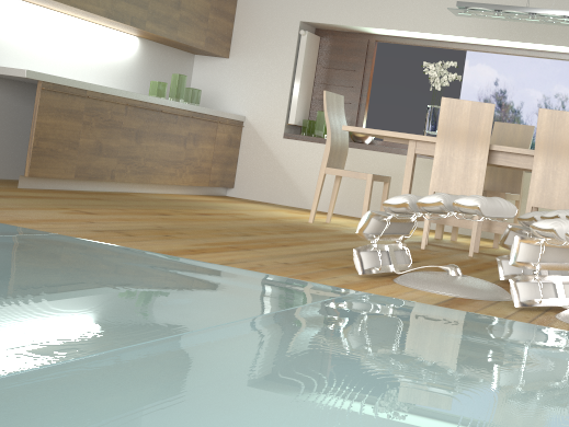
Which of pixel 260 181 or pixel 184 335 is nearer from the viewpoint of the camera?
pixel 184 335

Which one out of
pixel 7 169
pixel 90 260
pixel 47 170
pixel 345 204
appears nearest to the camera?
pixel 90 260

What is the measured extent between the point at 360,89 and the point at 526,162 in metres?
3.31

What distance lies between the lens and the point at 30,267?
3.33m

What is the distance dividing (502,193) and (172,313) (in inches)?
199

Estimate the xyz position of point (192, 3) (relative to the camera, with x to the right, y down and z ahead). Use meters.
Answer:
(-0.83, -1.90, 8.84)

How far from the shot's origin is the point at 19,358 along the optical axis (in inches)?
81.8

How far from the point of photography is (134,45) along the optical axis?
8.79 m

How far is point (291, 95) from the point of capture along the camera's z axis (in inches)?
371

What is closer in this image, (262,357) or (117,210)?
(262,357)

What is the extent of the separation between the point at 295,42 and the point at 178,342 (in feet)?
23.6

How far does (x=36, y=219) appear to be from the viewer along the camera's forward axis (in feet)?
16.1

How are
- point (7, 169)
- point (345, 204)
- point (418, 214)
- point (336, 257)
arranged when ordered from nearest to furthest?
1. point (418, 214)
2. point (336, 257)
3. point (7, 169)
4. point (345, 204)

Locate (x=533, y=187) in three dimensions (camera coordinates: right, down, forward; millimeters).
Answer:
(1590, -162, 6106)

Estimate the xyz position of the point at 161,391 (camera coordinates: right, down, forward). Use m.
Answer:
(-0.24, 0.35, 1.96)

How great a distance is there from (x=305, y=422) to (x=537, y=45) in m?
7.24

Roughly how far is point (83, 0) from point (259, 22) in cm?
245

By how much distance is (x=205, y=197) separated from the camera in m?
8.84

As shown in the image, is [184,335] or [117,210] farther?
[117,210]

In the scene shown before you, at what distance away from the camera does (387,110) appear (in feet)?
30.9

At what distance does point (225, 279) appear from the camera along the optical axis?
3663 millimetres

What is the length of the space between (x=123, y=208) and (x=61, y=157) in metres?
1.01

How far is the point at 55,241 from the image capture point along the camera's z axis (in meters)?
4.13
